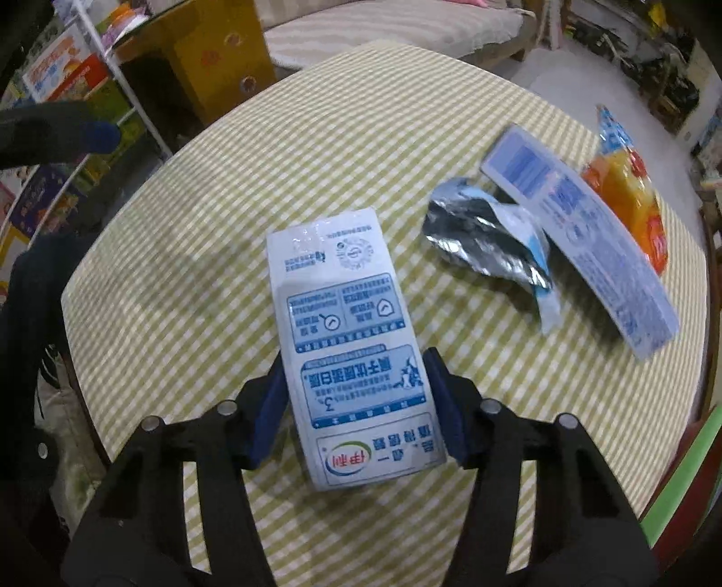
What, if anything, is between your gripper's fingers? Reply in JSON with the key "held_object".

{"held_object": "white-and-blue carton"}

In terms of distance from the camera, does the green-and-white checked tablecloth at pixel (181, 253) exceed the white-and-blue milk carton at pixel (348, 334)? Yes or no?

Yes

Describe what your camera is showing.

A black two-fingered gripper is around a white-and-blue carton at a checked-cloth table, with another carton, a crumpled foil wrapper and an orange packet nearby.

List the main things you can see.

Cartons, foil wrapper, orange packet, checked tablecloth, cardboard box, sofa

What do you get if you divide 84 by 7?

84 divided by 7 is 12.

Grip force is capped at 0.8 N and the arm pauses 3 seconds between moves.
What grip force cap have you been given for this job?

The grip force is capped at 0.8 N.

